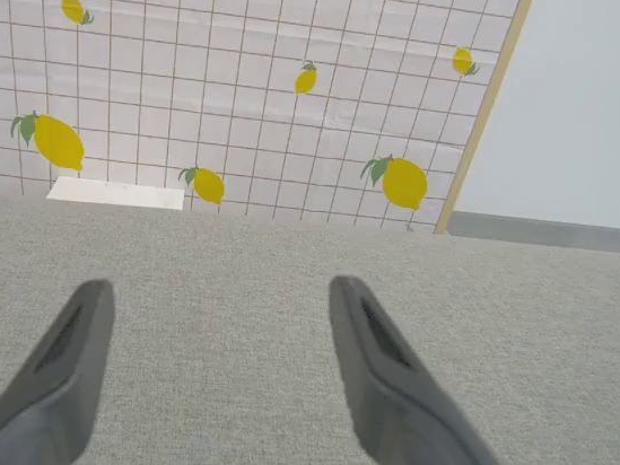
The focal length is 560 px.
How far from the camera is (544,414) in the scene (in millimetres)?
298

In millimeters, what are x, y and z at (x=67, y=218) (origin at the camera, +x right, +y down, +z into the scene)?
(-175, -12, 376)

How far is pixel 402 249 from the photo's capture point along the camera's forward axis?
1.438 ft

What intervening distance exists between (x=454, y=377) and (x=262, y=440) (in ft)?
0.387

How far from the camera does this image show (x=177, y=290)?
0.320m

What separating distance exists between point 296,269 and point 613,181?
3.652 ft

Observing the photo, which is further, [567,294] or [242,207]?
[242,207]

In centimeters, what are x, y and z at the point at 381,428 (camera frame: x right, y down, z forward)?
(1.1, 3.0, 8.6)

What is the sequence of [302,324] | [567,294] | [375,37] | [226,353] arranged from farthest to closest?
[375,37]
[567,294]
[302,324]
[226,353]

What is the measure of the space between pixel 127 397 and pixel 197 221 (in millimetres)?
192

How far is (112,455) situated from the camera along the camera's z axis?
212 millimetres

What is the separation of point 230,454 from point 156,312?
10.0 centimetres

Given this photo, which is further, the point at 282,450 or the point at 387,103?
the point at 387,103

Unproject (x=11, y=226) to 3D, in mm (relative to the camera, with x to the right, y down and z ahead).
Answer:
(-204, -6, 349)

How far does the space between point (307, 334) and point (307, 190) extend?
674mm

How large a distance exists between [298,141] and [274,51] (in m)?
0.151

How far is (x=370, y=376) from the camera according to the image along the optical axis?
0.291 feet

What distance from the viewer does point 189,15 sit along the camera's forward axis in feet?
2.619

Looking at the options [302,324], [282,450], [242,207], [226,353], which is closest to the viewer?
[282,450]

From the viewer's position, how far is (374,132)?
939 millimetres

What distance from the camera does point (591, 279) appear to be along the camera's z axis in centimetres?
46.0

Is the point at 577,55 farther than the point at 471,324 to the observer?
Yes

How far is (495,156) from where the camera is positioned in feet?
3.945
